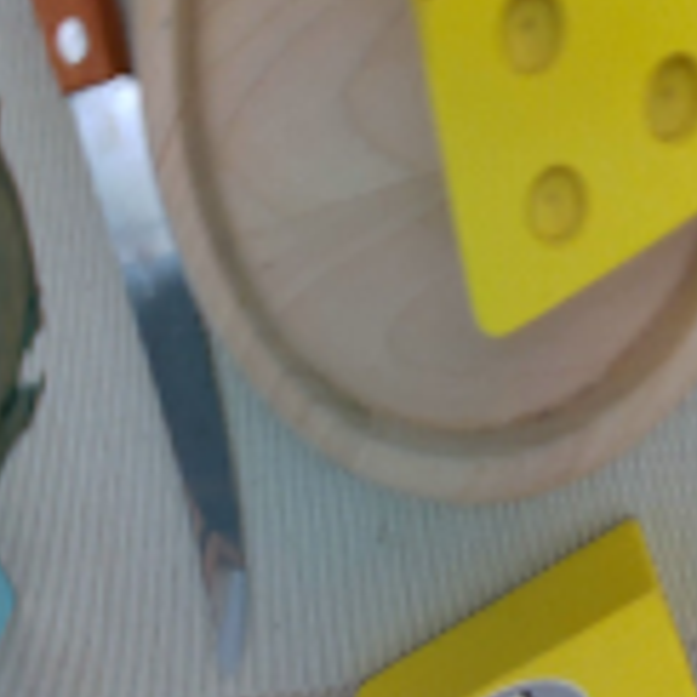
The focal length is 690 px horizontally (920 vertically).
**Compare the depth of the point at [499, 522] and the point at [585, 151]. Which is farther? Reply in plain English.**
The point at [499, 522], I'd say.

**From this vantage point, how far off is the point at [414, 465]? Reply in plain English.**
The point at [414, 465] sits about 159 millimeters away.

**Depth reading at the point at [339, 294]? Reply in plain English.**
The point at [339, 294] sits about 151 millimeters away.

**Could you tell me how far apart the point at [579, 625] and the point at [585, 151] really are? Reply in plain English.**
86 millimeters or so.

